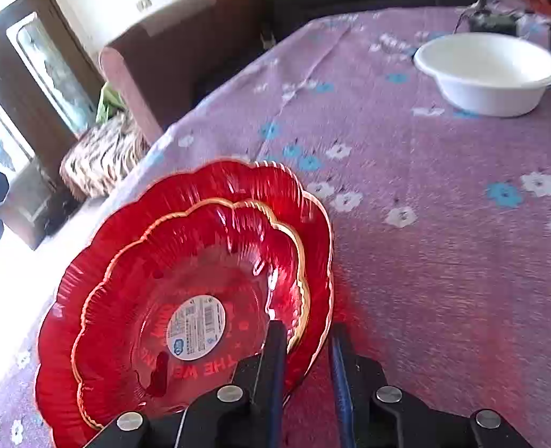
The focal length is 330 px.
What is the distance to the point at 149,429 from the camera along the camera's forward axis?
0.215ft

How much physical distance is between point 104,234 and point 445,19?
1.804 ft

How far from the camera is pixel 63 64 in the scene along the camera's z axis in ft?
7.829

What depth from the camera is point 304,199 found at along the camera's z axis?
0.165m

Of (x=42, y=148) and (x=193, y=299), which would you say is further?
(x=42, y=148)

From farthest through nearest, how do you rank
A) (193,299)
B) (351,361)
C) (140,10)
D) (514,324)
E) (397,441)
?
1. (140,10)
2. (193,299)
3. (514,324)
4. (351,361)
5. (397,441)

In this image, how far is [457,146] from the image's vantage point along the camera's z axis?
208 mm

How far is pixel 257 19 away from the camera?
1.509 meters

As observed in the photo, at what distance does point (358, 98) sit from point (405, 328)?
237mm

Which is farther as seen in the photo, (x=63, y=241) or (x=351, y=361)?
(x=63, y=241)

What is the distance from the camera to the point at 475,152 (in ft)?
0.647

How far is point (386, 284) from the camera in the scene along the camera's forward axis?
0.530ft

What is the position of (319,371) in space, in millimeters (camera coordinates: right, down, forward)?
(20, 70, 144)

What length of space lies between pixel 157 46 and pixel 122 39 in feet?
0.502

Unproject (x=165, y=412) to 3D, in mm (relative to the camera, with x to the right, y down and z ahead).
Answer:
(-63, 102, 153)

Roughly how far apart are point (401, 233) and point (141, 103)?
130.6cm

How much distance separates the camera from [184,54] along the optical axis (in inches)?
49.02

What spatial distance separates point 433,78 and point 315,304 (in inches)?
11.05

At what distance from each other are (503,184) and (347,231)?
0.108m

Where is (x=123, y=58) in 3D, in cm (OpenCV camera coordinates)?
(-58.7, -63.1, 103.6)

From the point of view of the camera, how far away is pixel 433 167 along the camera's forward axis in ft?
0.670

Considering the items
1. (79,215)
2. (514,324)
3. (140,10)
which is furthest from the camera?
(79,215)

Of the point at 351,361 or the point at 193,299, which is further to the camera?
the point at 193,299
